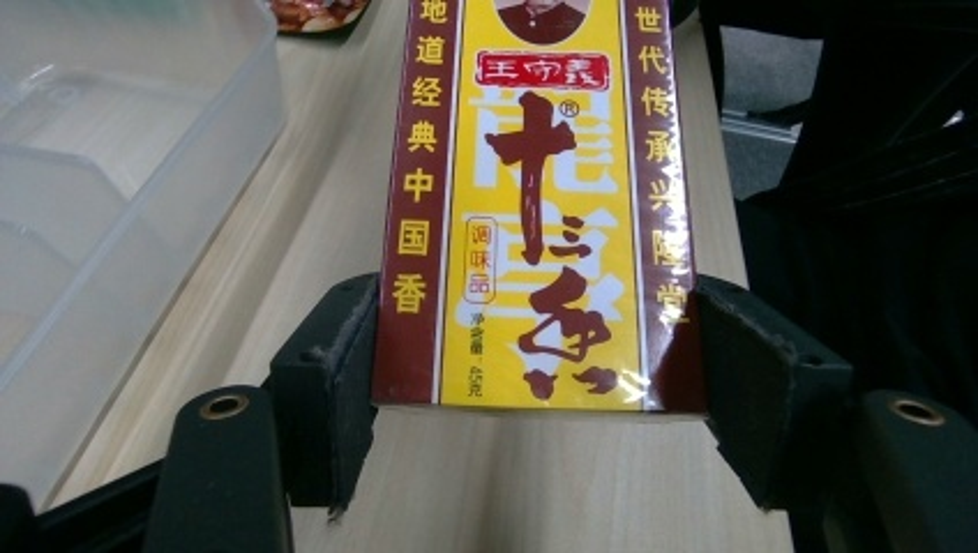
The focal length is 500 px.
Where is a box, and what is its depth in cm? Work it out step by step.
Position in the image: (538, 309)
Edge pixels: (390, 207), (686, 207)
Size in pixels = 686 - 390 = 296 px
Real size: about 5.6 cm
Depth = focal length * real size / size in pixels = 500 * 5.6 / 296 = 9.5 cm
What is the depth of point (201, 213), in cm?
18.9
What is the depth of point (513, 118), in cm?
10.1
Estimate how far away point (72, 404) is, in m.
0.14
